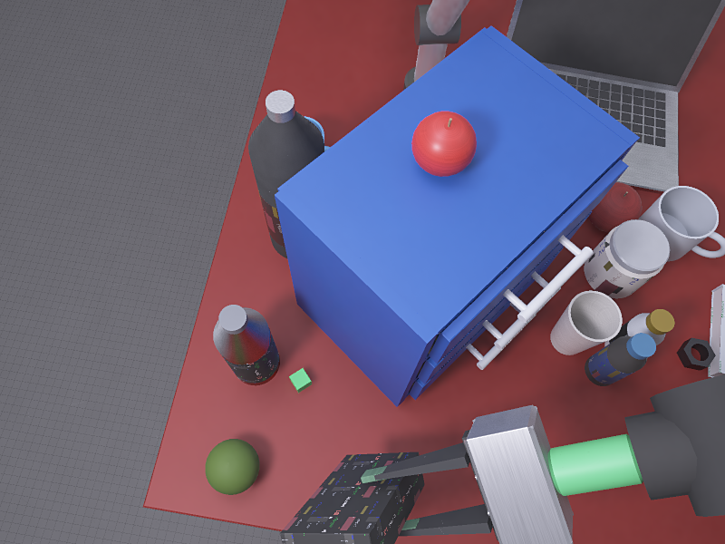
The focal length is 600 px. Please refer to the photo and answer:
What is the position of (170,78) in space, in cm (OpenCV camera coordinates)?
(-68.2, -68.8, 212.7)

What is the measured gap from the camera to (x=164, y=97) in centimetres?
209.4

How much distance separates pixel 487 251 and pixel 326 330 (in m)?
0.331

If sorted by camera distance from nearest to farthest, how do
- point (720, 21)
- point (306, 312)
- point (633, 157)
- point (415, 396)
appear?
point (415, 396) < point (306, 312) < point (633, 157) < point (720, 21)

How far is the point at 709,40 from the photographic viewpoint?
1086mm

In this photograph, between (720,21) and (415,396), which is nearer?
(415,396)

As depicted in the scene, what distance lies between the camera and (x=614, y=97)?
1013mm

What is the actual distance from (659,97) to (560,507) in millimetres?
786

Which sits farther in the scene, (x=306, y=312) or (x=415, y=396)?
(x=306, y=312)

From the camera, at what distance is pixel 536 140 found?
0.611 metres

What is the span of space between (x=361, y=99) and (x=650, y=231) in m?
0.501

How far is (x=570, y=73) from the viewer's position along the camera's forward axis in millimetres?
1031

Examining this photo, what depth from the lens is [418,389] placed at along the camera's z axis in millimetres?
750

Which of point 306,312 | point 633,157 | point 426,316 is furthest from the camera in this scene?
point 633,157

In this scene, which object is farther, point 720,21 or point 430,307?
point 720,21

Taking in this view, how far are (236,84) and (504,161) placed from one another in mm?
1727

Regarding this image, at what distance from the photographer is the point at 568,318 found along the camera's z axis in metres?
0.763

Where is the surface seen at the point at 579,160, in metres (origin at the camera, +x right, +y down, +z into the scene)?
(0.219, -0.112, 0.604)

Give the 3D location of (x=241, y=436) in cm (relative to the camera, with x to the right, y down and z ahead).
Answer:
(-16.0, 21.8, 79.2)

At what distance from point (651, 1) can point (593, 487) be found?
30.80 inches

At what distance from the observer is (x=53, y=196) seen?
6.333 ft

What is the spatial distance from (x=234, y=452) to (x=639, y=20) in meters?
0.891

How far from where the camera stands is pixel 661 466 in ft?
1.530
